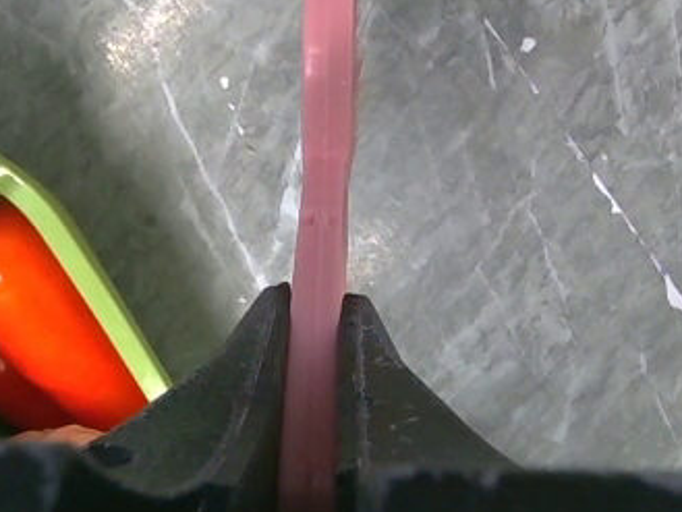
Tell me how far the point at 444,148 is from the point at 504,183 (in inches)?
1.25

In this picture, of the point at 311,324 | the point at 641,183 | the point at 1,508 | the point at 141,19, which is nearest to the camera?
the point at 1,508

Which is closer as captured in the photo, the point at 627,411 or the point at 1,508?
the point at 1,508

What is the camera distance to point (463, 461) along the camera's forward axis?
76mm

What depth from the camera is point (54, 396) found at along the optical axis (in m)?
0.298

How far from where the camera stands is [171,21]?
12.71 inches

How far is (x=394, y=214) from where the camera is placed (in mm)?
354

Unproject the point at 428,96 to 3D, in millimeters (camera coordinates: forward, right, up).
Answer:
(340, 37, 68)

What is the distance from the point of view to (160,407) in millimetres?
90

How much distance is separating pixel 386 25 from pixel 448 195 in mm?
78

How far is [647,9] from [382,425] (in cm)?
30.7

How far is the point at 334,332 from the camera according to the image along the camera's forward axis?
0.118 m

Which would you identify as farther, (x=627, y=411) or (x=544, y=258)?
(x=627, y=411)

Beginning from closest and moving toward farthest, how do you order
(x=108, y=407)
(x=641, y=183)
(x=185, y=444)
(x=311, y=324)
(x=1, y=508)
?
(x=1, y=508) → (x=185, y=444) → (x=311, y=324) → (x=108, y=407) → (x=641, y=183)

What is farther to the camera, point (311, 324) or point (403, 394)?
point (311, 324)

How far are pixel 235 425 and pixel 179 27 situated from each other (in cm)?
26.8

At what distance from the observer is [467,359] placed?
37.8 cm

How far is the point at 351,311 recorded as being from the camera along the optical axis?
126mm

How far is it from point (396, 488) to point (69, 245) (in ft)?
0.812

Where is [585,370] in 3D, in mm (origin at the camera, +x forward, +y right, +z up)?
(385, 116, -54)

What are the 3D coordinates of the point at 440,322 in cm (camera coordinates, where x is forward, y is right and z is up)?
(37.1, 4.6, -3.0)

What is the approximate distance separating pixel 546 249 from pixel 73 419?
21.1 cm

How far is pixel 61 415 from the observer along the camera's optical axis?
0.307 m
